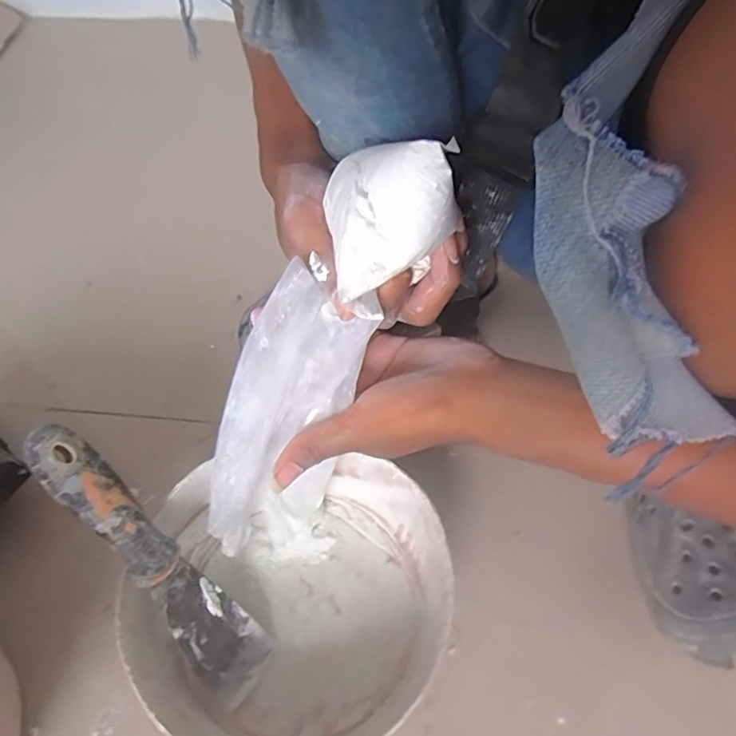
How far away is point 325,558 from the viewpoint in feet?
1.337

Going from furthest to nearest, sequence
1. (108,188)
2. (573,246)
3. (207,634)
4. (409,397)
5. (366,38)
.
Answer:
(108,188), (207,634), (409,397), (366,38), (573,246)

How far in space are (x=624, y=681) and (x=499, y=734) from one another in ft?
0.293

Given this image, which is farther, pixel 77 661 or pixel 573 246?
pixel 77 661

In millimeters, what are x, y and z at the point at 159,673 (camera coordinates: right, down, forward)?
(-122, 178, 327)

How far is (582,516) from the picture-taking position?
1.370 feet

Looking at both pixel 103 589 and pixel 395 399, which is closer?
pixel 395 399

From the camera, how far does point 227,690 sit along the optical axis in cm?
34.5

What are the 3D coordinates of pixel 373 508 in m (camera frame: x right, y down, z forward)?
(0.004, 0.105, 0.418)

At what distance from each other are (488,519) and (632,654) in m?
0.125

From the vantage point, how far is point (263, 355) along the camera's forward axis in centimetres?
32.1

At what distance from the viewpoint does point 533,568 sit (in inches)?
16.00

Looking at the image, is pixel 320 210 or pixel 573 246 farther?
pixel 320 210

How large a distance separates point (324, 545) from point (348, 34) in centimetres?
32.5

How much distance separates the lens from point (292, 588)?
0.395 meters

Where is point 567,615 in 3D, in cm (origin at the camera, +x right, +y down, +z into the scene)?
(13.8, 17.2, 38.9)

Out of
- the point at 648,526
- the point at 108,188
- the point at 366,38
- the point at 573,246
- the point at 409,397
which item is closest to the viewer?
the point at 573,246

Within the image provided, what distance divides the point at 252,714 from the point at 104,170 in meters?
0.698

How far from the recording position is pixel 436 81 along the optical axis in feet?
0.878

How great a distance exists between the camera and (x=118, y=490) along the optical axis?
32.4 cm

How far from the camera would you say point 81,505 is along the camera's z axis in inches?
12.29

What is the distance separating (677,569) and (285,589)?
26.4 cm

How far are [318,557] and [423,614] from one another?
84 mm
